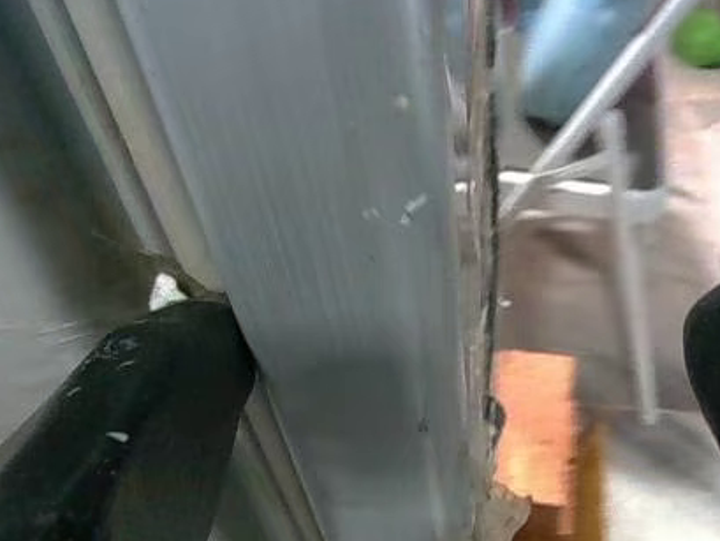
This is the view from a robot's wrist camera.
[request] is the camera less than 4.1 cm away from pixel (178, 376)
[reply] No
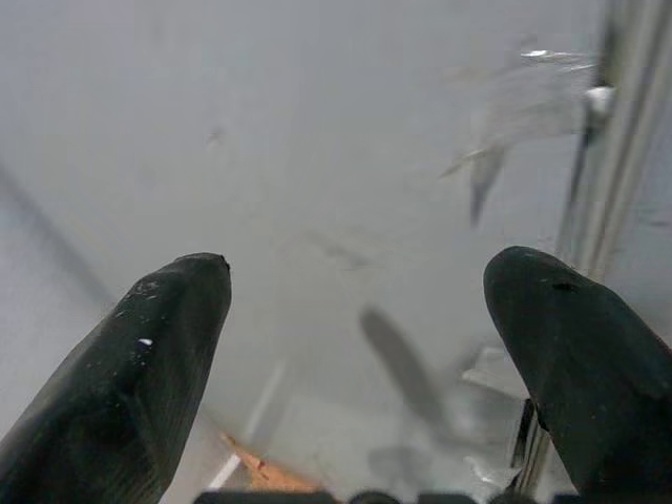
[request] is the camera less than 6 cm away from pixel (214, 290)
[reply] No
